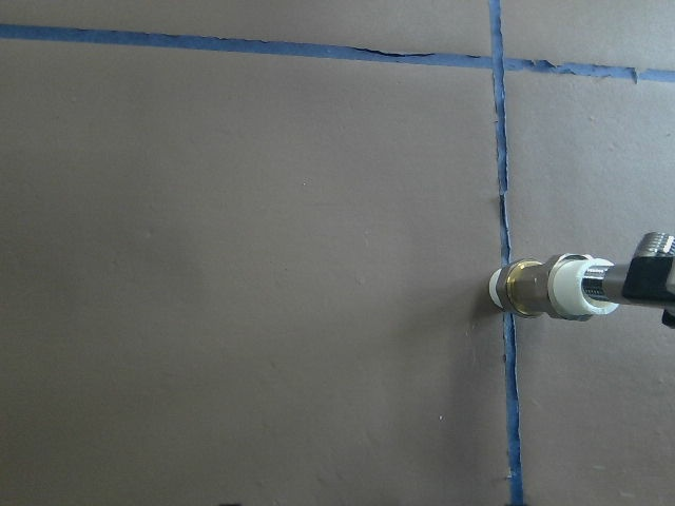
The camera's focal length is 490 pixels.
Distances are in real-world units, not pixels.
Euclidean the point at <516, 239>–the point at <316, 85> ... 0.191 metres.
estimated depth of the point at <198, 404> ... 0.326 metres.
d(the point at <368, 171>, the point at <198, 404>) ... 0.201 metres.
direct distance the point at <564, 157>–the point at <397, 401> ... 0.233 metres.
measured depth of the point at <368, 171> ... 0.361 metres.
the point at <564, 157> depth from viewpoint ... 0.392 metres.
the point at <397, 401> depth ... 0.351 metres.
